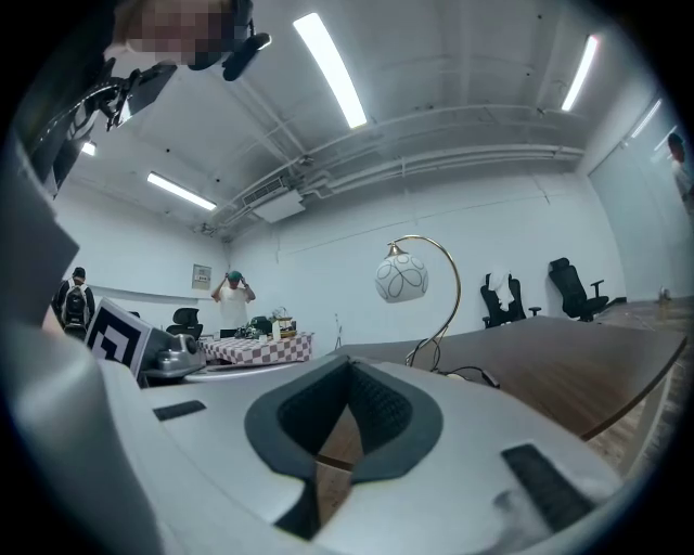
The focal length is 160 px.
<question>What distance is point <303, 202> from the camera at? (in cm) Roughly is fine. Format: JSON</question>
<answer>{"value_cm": 265}</answer>
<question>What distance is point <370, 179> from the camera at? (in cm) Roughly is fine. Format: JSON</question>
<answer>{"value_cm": 206}</answer>
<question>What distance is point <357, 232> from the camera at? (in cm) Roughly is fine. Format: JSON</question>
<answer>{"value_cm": 247}</answer>
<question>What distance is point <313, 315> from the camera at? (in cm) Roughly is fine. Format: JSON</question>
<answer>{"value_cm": 253}</answer>
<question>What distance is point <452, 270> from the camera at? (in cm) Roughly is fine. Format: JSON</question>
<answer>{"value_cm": 193}</answer>
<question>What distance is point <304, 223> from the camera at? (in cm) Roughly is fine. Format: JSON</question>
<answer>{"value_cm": 287}</answer>
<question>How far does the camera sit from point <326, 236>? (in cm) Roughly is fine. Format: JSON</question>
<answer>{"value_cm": 265}</answer>
